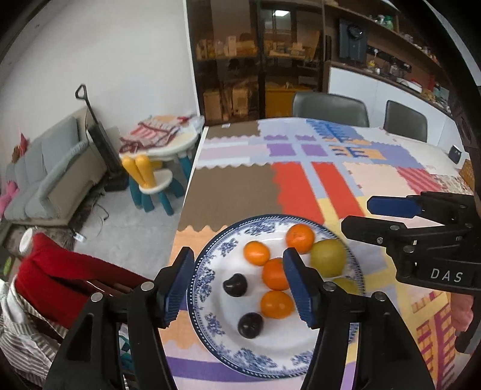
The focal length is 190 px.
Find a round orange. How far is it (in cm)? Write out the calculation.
Location: (256, 252)
Endpoints: (249, 262), (263, 243)
Span in pixels = sqrt((263 - 249)^2 + (262 - 243)^2) = 24 px
Actual span: about 2.8 cm
Depth = focal length * actual span / span in pixels = 190 * 2.8 / 24 = 22.2 cm
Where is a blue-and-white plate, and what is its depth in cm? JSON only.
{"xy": [281, 352], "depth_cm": 14.3}
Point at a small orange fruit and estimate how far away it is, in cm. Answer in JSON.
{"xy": [276, 304], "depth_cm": 16.4}
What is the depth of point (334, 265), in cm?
18.0
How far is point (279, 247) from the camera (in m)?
0.241
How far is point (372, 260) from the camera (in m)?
0.212
